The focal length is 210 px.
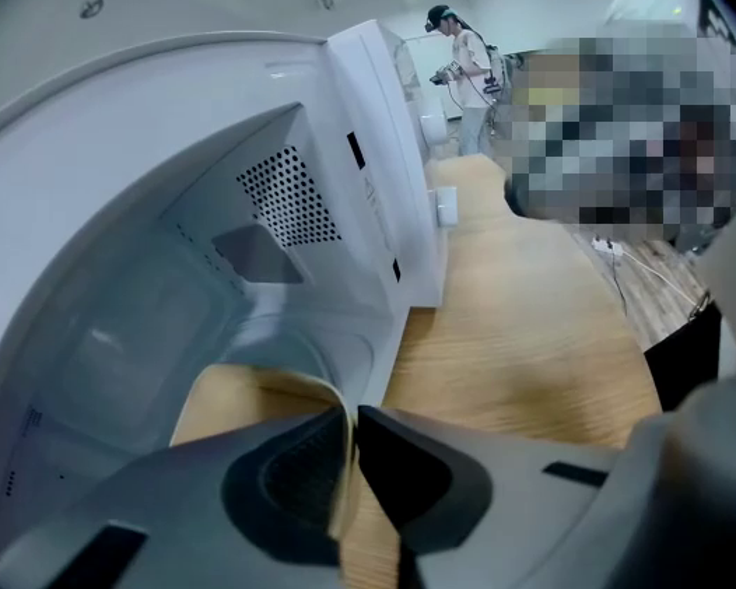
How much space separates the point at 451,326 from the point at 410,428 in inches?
6.65

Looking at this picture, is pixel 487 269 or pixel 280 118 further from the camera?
pixel 487 269

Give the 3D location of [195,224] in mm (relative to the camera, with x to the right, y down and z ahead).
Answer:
(-179, -76, 175)

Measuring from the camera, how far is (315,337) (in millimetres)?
205

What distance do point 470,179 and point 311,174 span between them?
0.49 m

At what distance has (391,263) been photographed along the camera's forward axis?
0.17m

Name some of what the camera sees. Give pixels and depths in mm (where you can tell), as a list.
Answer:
- perforated vent (288,195): 120 mm
- tan paper food container (253,396)

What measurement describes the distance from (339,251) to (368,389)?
112 millimetres

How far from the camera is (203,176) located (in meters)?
0.12

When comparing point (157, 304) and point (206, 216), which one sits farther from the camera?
point (157, 304)

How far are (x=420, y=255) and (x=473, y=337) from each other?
108 millimetres

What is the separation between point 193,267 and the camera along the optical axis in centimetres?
23.8

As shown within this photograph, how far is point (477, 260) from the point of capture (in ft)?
0.92

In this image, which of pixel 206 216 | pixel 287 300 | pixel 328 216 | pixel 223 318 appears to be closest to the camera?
pixel 328 216

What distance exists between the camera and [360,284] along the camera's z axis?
6.56 inches

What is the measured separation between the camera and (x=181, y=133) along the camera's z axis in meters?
0.03

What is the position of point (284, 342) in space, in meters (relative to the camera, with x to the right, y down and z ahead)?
(-0.091, 0.052, 0.217)

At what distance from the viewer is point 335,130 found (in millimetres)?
94
